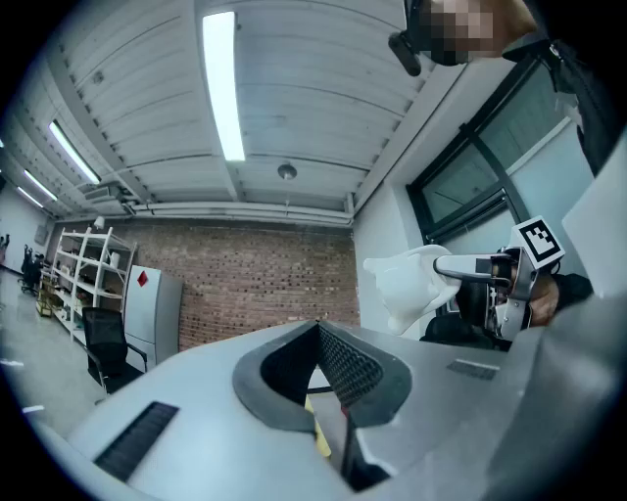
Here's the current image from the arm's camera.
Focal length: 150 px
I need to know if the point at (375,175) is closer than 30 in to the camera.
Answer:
no
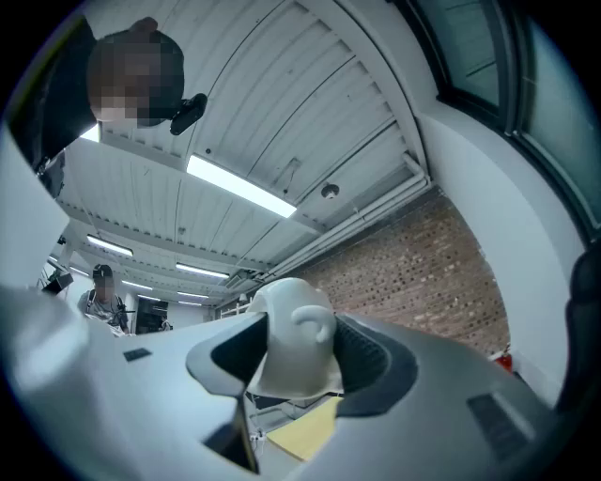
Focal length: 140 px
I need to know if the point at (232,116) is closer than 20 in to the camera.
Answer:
no
